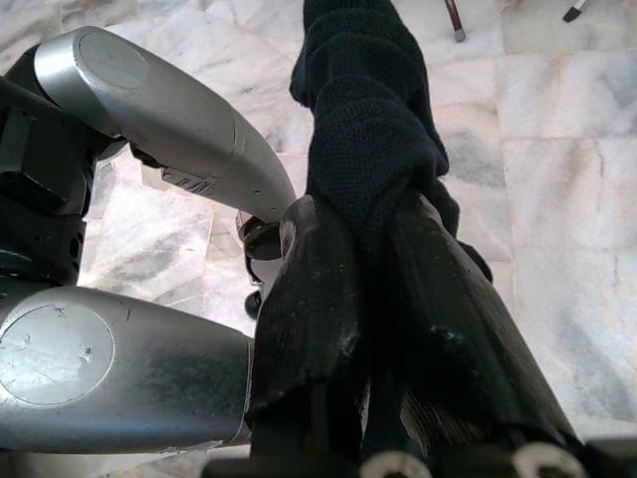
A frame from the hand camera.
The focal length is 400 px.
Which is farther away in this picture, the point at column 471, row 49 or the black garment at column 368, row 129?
the point at column 471, row 49
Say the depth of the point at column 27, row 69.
roughly 27.3 centimetres
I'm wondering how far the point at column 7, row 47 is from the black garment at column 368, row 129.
roughly 191.0 centimetres
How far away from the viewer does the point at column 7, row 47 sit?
roughly 145.5 centimetres
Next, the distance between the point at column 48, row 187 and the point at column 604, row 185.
roughly 93.7 centimetres
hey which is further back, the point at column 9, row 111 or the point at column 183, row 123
the point at column 183, row 123
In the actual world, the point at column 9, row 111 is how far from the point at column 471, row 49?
roughly 105.8 centimetres
